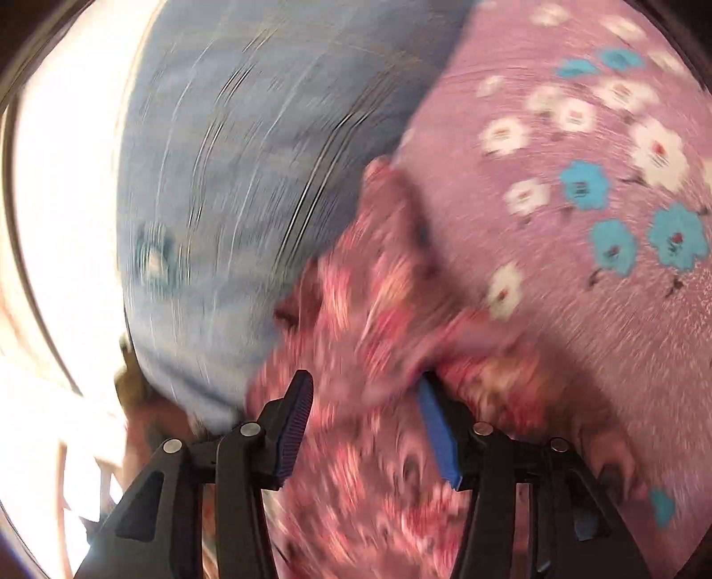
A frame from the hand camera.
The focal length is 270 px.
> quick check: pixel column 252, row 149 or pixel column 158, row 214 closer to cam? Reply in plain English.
Pixel column 252, row 149 is closer to the camera.
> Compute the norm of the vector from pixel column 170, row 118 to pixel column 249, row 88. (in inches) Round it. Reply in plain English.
5 inches or so.
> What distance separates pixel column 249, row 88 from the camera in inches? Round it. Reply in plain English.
It's roughly 8 inches from the lens.
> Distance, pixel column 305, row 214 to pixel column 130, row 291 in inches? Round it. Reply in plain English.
Approximately 16 inches.
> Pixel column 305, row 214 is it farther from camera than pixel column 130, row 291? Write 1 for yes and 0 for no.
0
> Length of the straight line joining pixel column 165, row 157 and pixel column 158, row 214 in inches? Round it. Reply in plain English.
About 4 inches.
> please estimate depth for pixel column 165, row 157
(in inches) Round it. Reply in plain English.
Roughly 10 inches.
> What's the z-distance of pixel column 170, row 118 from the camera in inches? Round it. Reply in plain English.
I'd estimate 9 inches.
